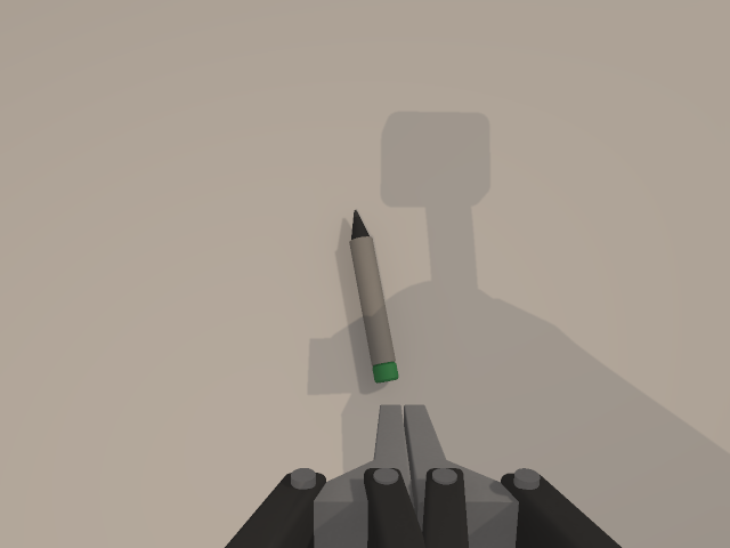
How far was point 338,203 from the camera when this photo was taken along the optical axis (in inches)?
12.77

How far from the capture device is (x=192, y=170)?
0.31m

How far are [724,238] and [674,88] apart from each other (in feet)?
0.33

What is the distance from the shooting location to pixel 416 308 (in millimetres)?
321

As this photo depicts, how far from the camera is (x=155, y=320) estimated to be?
0.29 metres

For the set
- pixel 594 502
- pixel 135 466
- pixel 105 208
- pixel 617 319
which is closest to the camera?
pixel 135 466

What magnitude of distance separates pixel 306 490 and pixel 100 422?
196mm

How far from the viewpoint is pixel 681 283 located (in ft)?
1.19

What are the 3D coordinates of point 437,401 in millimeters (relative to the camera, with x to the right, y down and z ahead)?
(36, 63, 312)

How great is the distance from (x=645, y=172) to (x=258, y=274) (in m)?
0.24

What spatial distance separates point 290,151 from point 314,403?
0.13 meters

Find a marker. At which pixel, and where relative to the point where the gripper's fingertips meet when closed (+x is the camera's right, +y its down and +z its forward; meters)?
(372, 303), offset (-0.005, -0.023, 0.154)

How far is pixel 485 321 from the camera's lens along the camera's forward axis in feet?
1.08

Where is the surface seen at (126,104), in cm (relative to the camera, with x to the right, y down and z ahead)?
(-11.9, -8.4, 31.1)

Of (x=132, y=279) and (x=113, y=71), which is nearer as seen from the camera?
(x=132, y=279)

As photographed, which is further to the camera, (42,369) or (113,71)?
(113,71)

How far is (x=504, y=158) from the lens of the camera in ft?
1.16

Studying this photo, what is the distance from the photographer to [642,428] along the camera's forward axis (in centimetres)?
33.4
